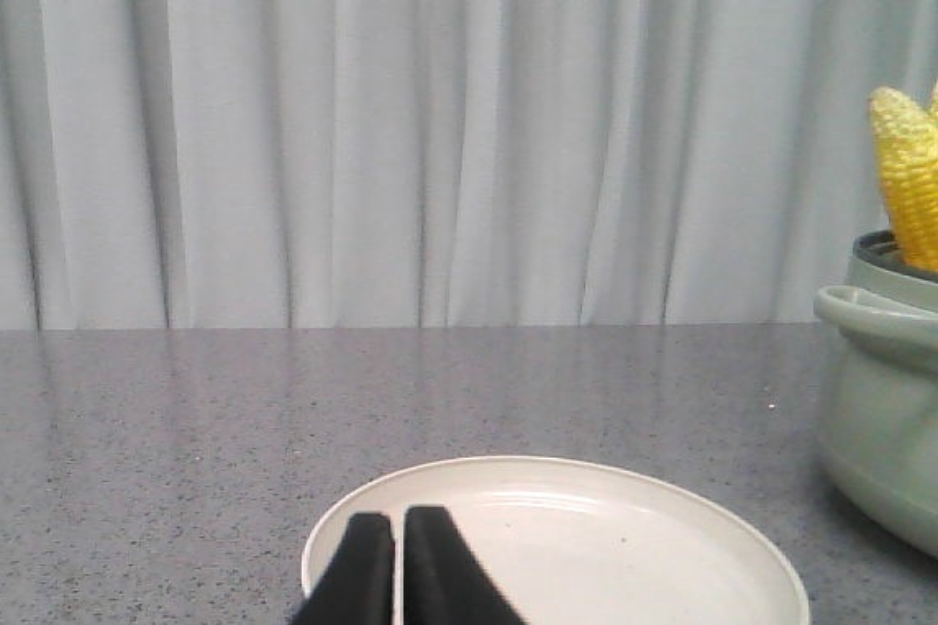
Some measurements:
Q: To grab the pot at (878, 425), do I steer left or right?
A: Right.
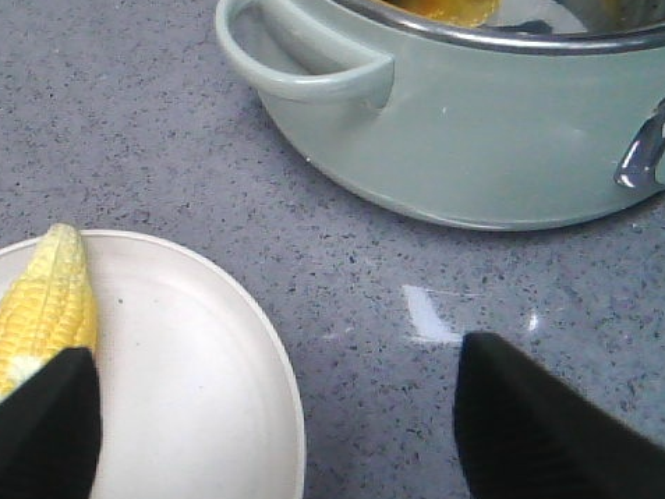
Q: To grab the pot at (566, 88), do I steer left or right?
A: Right.
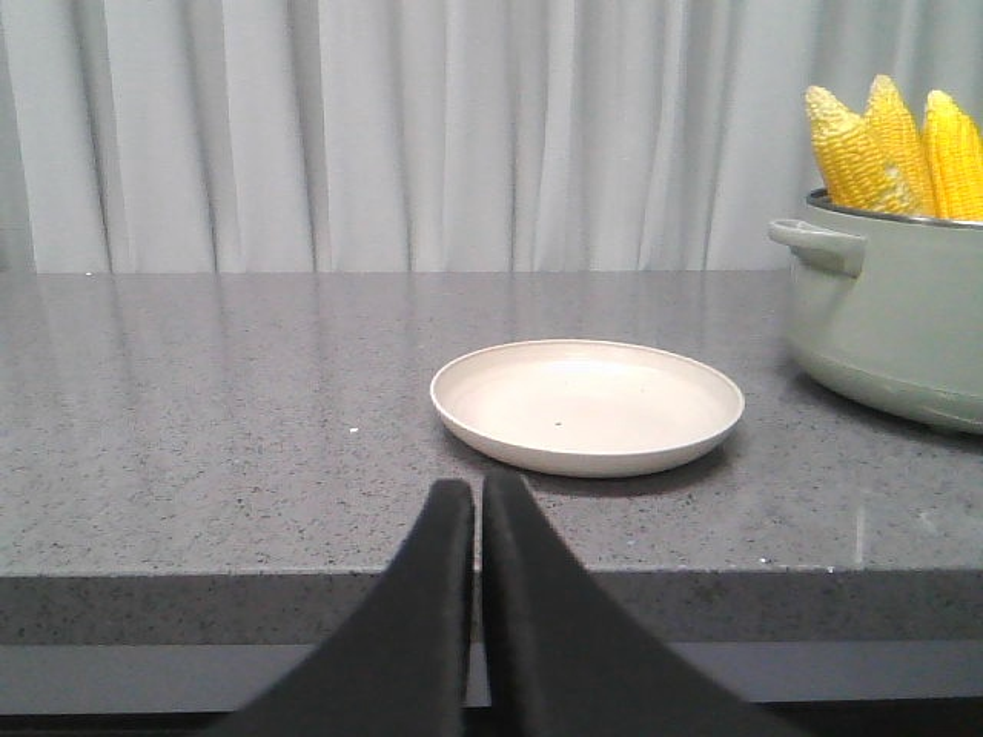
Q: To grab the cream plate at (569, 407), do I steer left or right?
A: Right.
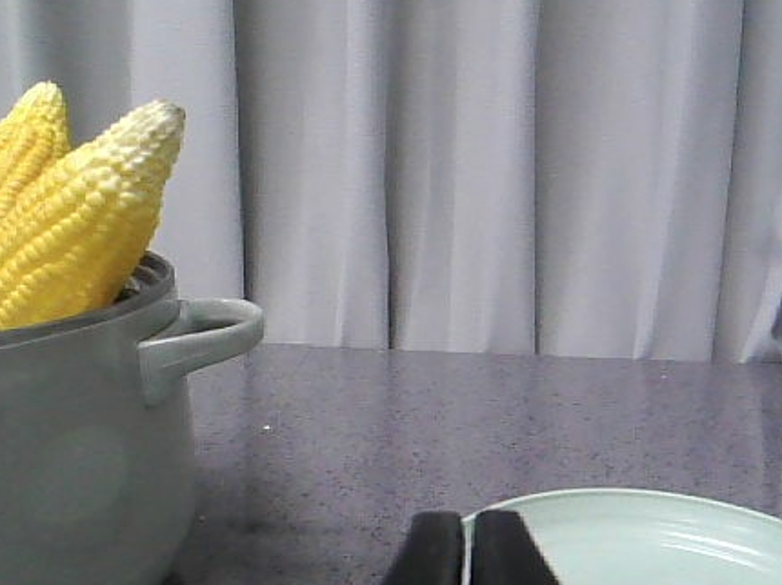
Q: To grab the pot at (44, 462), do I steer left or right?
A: Left.
